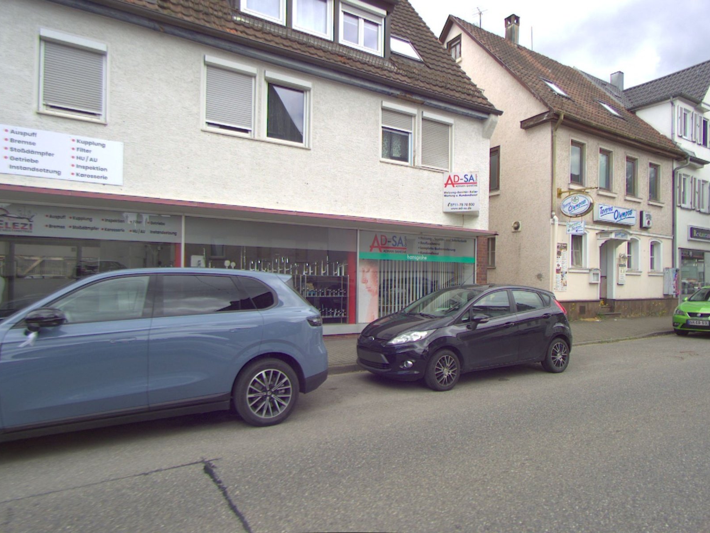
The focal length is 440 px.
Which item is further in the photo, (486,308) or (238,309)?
(486,308)

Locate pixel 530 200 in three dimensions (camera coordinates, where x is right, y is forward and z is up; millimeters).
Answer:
(5823, 14520, 2092)

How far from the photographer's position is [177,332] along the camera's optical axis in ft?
13.7

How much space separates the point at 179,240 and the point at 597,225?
545 inches

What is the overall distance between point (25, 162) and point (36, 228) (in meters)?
1.03

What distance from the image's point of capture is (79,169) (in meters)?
7.46

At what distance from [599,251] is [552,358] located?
1069 centimetres

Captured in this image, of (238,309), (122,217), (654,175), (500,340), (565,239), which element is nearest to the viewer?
(238,309)

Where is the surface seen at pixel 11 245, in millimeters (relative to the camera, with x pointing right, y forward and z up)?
(-11377, 14417, 657)

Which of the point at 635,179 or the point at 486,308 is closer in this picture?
the point at 486,308

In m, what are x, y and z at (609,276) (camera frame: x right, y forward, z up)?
(9.21, 15.86, -0.33)

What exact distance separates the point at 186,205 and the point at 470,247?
7682mm

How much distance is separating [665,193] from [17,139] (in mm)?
21358

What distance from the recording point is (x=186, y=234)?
27.6 feet

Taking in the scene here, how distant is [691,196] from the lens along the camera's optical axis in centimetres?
1921

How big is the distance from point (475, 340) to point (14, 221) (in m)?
7.55

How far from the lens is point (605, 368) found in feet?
24.5

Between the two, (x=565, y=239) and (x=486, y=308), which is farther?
(x=565, y=239)

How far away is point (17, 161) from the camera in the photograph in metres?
7.00

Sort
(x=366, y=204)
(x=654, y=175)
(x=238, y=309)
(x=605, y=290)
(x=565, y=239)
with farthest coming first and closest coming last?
(x=654, y=175) → (x=605, y=290) → (x=565, y=239) → (x=366, y=204) → (x=238, y=309)

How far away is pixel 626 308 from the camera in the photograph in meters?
16.3

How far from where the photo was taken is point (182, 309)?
4287 mm

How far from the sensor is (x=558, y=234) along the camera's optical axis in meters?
14.3
